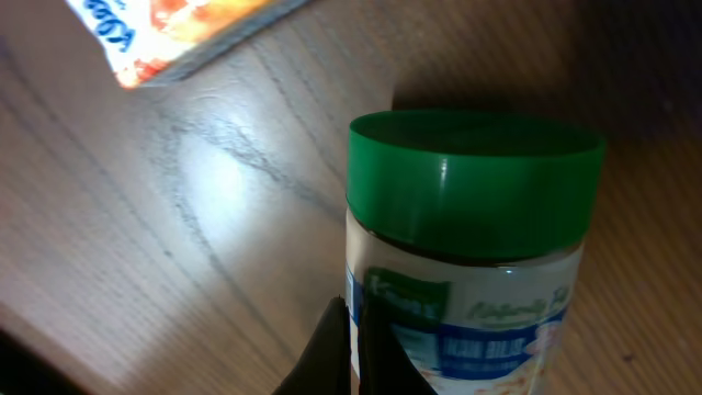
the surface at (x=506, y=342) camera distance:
8.5 cm
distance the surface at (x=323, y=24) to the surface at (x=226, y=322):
14.3 cm
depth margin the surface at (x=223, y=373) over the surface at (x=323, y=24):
6.6 cm
